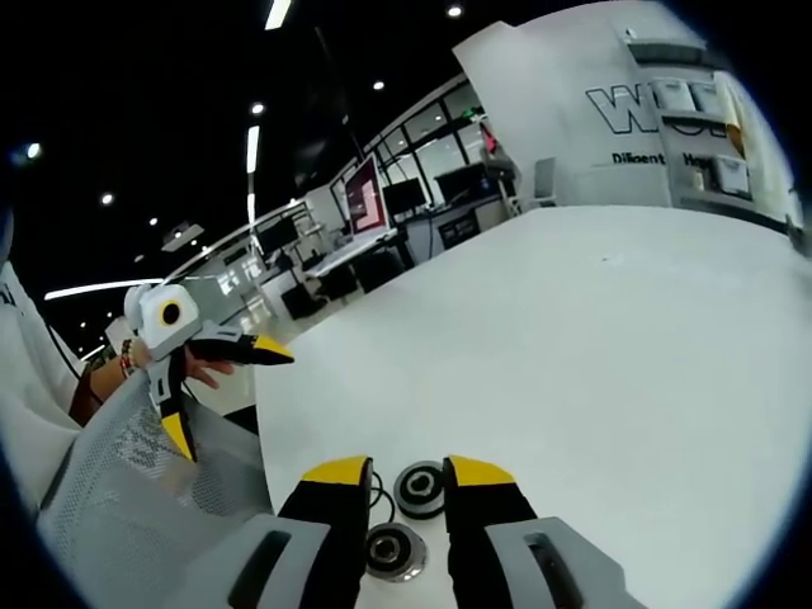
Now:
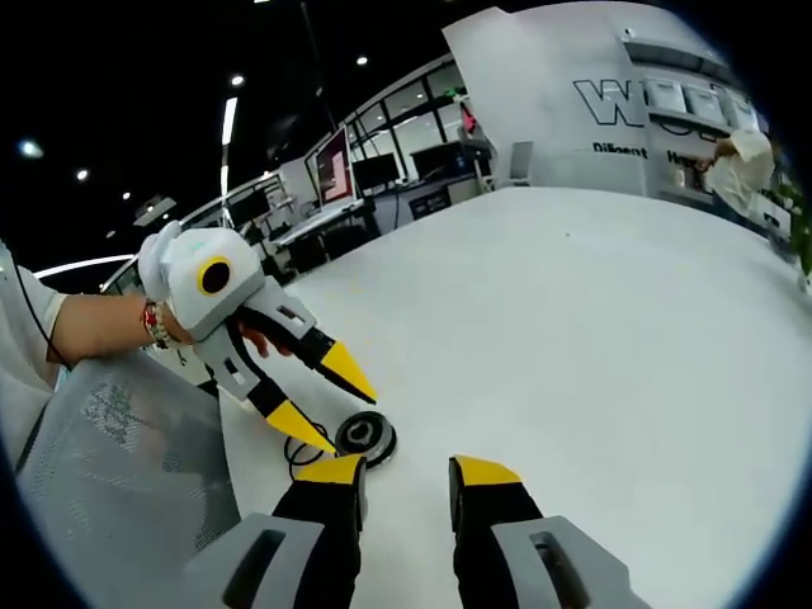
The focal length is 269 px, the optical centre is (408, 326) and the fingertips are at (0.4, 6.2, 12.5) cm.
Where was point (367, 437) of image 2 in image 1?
[428, 489]
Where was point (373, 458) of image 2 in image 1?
[434, 509]
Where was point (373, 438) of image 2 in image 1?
[434, 490]
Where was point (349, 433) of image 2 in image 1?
[409, 484]
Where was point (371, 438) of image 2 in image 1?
[432, 490]
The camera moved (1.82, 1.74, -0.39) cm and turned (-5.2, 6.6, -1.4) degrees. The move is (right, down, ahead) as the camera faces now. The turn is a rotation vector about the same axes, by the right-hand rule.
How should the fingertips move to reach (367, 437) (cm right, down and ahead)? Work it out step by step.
Match in image 1: (428, 489)
Lens distortion: too large to triangulate
Depth ≈ 16.7 cm
Right of the camera ≈ -2.7 cm
Down from the camera ≈ 7.3 cm
From the fingertips = (right, down, depth) - fingertips = (-2.7, 7.3, 16.7) - (0.4, 6.2, 12.5) = (-3.1, 1.1, 4.2) cm
Would the fingertips close on that exact spot? no
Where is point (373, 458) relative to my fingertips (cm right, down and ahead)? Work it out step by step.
Match in image 1: (434, 509)
Lens distortion: too large to triangulate
Depth ≈ 15.8 cm
Right of the camera ≈ -2.2 cm
Down from the camera ≈ 8.5 cm
From the fingertips = (right, down, depth) - fingertips = (-2.2, 8.5, 15.8) - (0.4, 6.2, 12.5) = (-2.6, 2.3, 3.3) cm
Would the fingertips close on that exact spot? no
